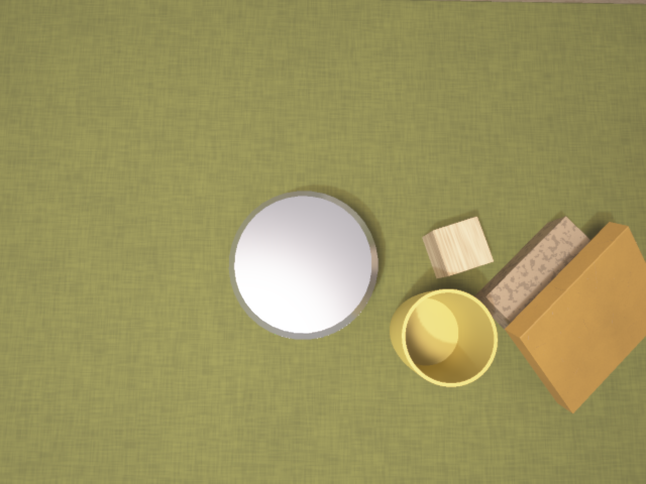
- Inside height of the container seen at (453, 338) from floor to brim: 5.3 centimetres
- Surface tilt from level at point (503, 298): 0°
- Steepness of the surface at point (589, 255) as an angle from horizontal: 61°
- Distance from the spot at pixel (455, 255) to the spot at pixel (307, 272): 8.7 centimetres
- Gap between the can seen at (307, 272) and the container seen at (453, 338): 1.8 centimetres
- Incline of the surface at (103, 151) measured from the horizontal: 0°
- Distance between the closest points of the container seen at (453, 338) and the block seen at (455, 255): 1.1 centimetres
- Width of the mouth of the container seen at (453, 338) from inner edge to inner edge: 4.5 centimetres
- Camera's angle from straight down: 8°
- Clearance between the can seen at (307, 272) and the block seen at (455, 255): 3.5 centimetres
